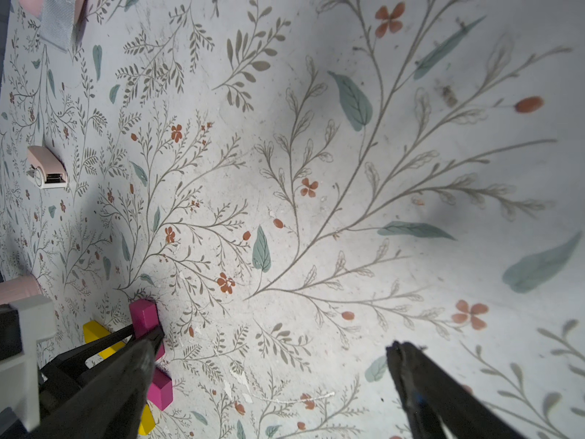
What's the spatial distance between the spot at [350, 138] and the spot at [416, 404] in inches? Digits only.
4.5
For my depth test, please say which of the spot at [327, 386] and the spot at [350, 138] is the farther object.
spot at [327, 386]
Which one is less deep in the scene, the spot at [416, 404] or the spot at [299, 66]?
spot at [416, 404]
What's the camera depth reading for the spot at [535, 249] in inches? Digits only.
4.5
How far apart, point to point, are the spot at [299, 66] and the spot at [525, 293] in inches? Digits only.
6.1
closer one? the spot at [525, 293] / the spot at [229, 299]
spot at [525, 293]
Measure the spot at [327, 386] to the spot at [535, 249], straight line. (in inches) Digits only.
5.6
